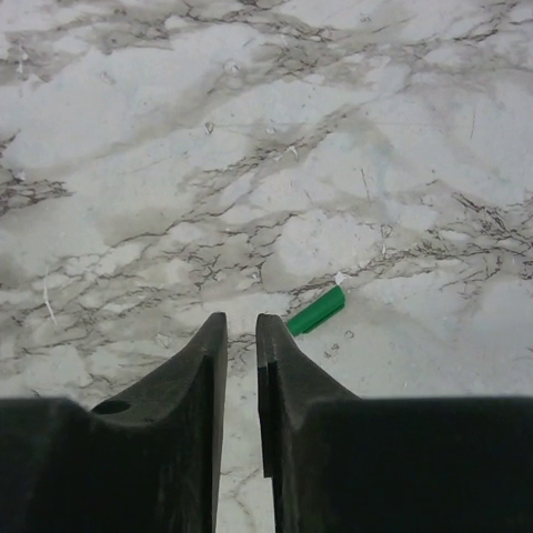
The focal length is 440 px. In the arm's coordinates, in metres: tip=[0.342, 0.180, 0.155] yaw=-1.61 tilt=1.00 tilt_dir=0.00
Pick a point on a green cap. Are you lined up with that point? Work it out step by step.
Green cap: pixel (317, 310)
Where the gripper would land if lowered straight down: (261, 321)
Error right in the picture: about 0.036 m
Error up in the picture: about 0.007 m
Picture right, in the arm's axes = (cos(yaw), sin(yaw)) = (cos(-1.61), sin(-1.61)) = (-0.039, -0.999)
Picture up, in the arm's axes = (-sin(yaw), cos(yaw)) = (0.999, -0.039)
Move = error right * picture right + error up * picture up = 0.036 * (-0.039, -0.999) + 0.007 * (0.999, -0.039) = (0.006, -0.036) m
Goal = tip + move = (0.342, 0.180) + (0.006, -0.036) = (0.348, 0.144) m
Distance to move = sqrt(0.006^2 + (-0.036)^2) = 0.036 m
Lined up (within 0.02 m)? 0.036 >= 0.02, so no
